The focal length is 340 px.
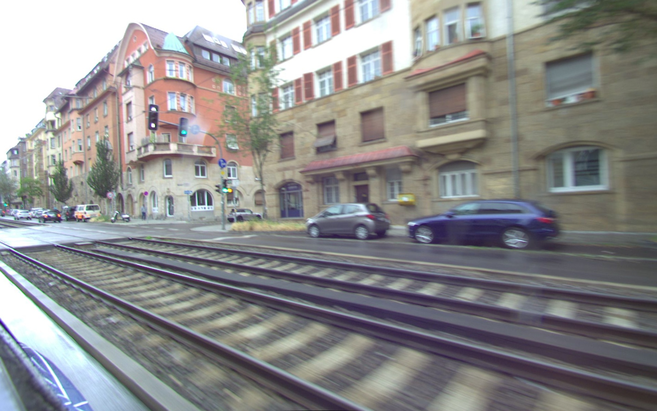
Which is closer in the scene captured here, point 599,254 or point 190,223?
point 599,254

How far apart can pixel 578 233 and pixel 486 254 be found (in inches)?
215

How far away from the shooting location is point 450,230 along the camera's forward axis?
1108cm

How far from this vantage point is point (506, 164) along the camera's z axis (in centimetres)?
1410

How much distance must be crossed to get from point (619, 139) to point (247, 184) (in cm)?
3729

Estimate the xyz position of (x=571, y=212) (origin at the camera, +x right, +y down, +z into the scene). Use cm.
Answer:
(929, 28, 1278)

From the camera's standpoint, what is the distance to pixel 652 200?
37.0ft

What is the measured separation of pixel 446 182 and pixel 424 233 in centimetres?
581

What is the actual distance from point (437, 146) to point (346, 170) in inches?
205

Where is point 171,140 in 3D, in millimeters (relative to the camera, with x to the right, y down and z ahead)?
(-16250, -6591, 36463)

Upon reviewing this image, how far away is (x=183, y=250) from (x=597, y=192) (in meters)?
15.4

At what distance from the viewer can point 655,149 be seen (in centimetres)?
1121

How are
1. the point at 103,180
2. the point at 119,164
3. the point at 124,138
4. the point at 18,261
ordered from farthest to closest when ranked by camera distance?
the point at 119,164, the point at 124,138, the point at 103,180, the point at 18,261

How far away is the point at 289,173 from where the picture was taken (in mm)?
22890

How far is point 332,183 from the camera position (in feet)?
69.0

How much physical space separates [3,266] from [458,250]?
13124 millimetres

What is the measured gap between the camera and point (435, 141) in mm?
15525

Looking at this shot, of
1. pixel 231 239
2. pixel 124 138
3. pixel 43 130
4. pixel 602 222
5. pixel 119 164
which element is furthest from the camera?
pixel 43 130

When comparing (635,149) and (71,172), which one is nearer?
(635,149)

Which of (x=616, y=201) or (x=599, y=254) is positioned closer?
(x=599, y=254)

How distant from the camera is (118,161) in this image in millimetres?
45901

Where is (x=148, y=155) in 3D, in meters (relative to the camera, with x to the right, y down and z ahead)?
(-18.15, -4.91, 35.49)

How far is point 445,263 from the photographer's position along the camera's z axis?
27.5ft
